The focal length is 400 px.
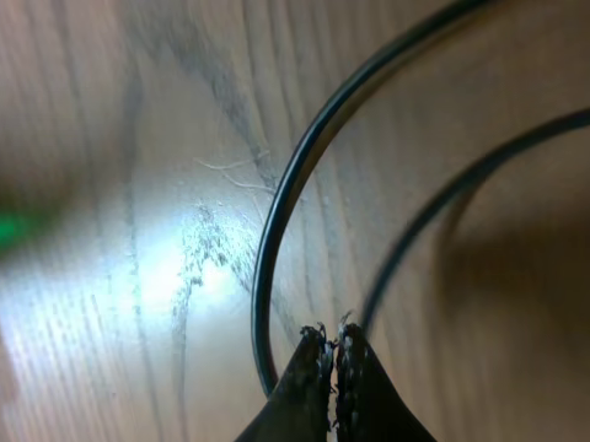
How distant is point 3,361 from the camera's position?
0.211m

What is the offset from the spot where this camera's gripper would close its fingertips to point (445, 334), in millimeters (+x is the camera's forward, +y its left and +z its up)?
(39, -45, -5)

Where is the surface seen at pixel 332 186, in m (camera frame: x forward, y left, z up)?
(0.140, -0.013, 0.012)

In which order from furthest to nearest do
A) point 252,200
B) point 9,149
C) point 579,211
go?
point 9,149 > point 252,200 > point 579,211

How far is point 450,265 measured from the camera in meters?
0.130

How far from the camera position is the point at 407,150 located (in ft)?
0.424

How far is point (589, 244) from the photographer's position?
115 millimetres

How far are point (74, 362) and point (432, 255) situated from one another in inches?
6.74

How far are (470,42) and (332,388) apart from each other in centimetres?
10.8

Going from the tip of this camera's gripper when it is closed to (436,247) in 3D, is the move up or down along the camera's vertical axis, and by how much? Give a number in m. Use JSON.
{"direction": "up", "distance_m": 0.026}

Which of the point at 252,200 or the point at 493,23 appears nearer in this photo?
the point at 493,23

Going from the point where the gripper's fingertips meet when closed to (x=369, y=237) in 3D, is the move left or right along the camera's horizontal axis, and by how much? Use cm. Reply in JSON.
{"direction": "right", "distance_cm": 1.9}

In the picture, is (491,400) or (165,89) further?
(165,89)

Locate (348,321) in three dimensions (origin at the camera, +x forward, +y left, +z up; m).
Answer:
(0.145, -0.020, -0.037)

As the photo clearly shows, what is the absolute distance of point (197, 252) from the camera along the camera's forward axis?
16.2 centimetres

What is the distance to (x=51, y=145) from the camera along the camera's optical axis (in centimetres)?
17.9

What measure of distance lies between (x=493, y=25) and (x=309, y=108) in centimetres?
6.3

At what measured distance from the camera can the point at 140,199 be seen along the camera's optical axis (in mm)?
168

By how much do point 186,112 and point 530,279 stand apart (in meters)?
0.135

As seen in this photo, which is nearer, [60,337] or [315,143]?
[315,143]

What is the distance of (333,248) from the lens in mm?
143

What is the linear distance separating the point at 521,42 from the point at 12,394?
0.272 m

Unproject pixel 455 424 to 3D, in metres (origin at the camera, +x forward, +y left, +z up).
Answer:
(0.137, -0.057, -0.072)

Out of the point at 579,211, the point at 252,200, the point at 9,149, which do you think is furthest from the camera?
the point at 9,149

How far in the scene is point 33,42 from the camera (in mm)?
174

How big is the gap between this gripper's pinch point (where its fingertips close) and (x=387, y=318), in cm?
5.2

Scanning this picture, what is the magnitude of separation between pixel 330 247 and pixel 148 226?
3.05 inches
